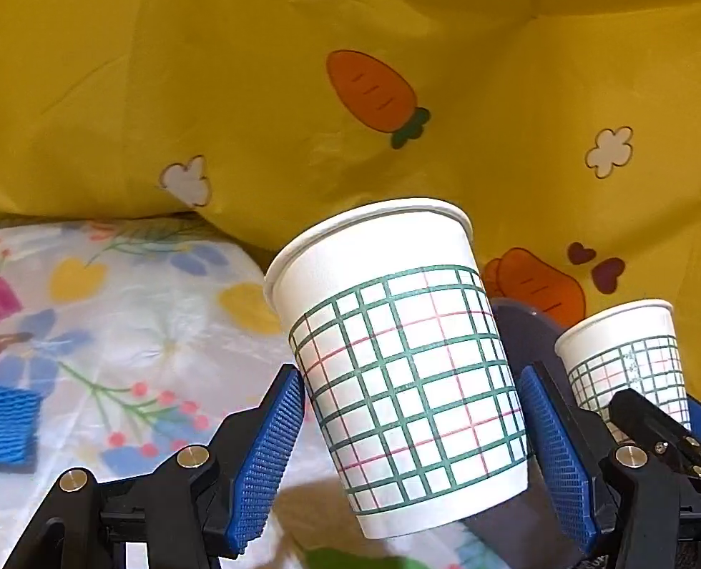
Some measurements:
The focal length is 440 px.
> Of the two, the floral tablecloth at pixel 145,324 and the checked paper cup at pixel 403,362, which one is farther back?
The floral tablecloth
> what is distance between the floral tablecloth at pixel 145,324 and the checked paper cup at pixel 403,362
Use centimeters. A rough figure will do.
About 31 centimeters
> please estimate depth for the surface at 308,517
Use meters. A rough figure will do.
About 0.25 meters
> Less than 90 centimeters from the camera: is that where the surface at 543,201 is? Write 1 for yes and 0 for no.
1
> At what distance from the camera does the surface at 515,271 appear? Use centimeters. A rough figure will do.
About 53 centimeters
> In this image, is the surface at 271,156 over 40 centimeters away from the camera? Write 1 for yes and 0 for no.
1
